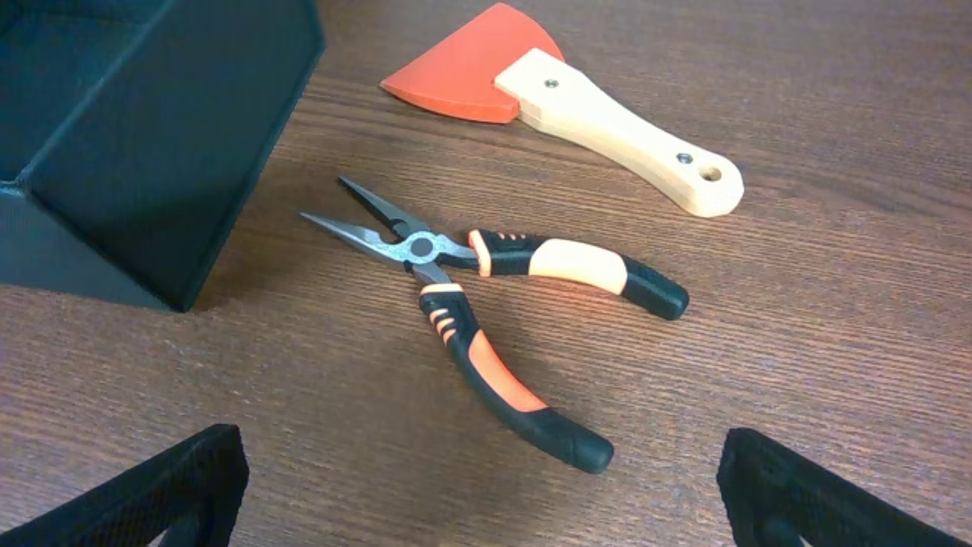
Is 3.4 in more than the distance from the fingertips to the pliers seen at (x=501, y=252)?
No.
